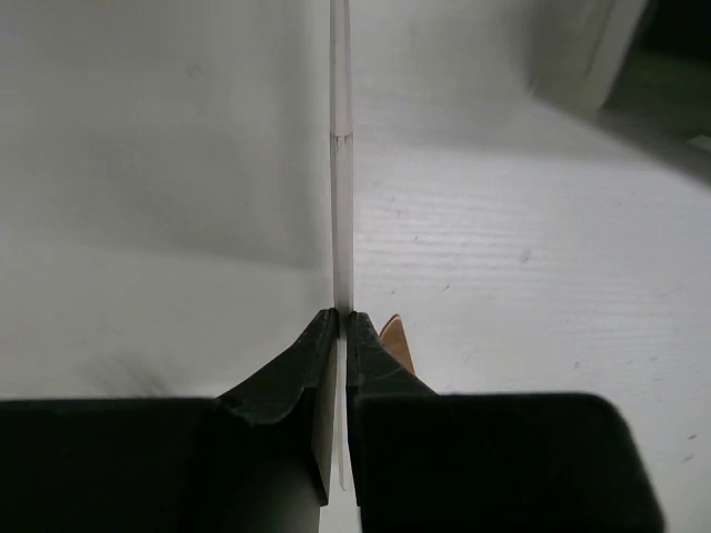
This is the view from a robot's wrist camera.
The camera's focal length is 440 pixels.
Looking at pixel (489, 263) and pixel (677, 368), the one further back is pixel (677, 368).
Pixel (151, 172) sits 134 millimeters from the camera.
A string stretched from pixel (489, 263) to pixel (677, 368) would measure 140 millimeters.
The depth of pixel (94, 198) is 136 millimeters.
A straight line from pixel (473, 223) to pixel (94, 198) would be 128 millimeters long.
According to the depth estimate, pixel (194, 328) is 169 millimeters from the camera.
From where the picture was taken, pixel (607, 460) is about 30 millimeters away.
